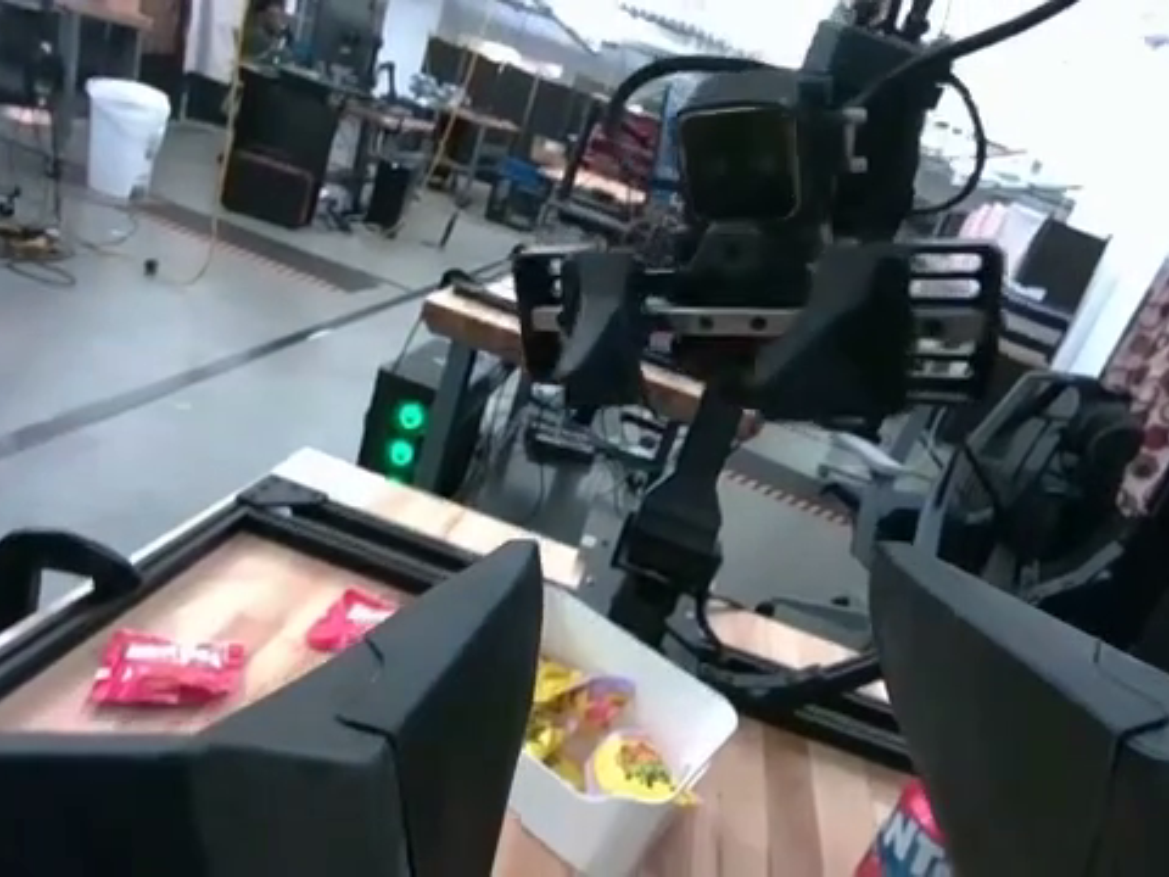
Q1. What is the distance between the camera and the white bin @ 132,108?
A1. Depth: 452 centimetres.

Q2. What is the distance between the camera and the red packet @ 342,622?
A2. Depth: 63 centimetres.

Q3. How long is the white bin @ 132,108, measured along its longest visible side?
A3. close to 66 centimetres

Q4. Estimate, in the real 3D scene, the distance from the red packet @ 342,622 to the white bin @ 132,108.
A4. Looks like 519 centimetres.

